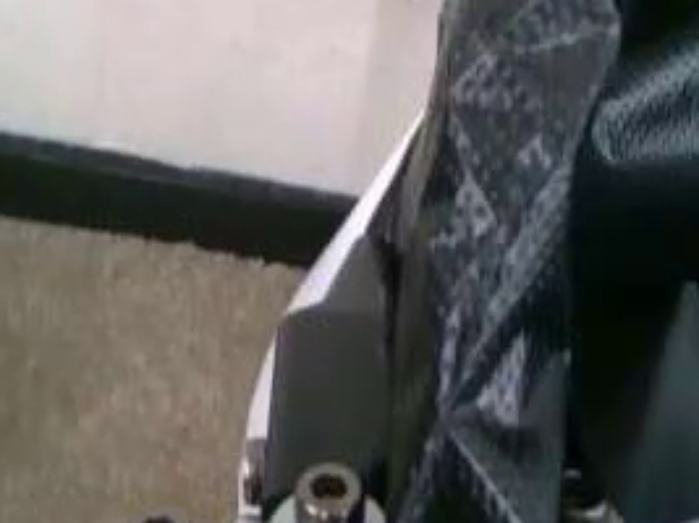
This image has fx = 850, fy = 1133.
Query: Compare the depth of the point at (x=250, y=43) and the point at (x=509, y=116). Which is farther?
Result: The point at (x=250, y=43)
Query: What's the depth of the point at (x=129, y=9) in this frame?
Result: 419 millimeters
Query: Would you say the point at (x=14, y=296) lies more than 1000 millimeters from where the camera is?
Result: No
